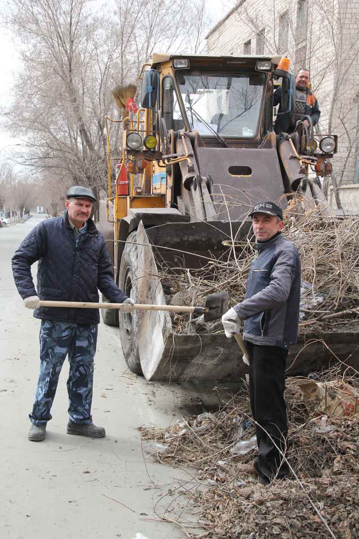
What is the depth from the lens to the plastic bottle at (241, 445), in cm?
378.5
